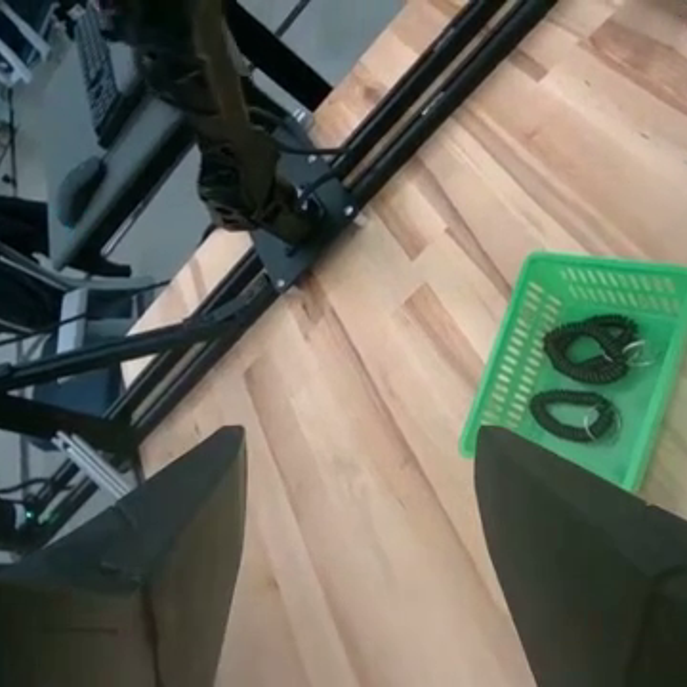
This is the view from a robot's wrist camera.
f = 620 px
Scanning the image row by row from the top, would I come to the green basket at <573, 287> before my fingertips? yes
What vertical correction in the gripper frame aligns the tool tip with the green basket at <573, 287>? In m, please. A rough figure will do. 0.06 metres down
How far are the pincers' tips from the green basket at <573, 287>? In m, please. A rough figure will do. around 0.38 metres
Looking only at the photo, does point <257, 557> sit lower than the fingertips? yes
